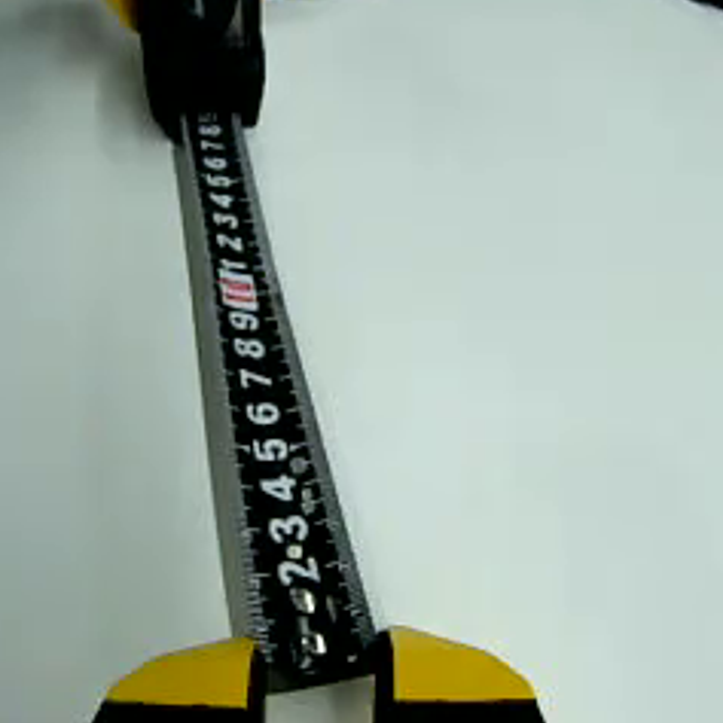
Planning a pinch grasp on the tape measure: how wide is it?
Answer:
Approximately 26 mm
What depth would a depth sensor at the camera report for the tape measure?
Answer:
Approximately 121 mm
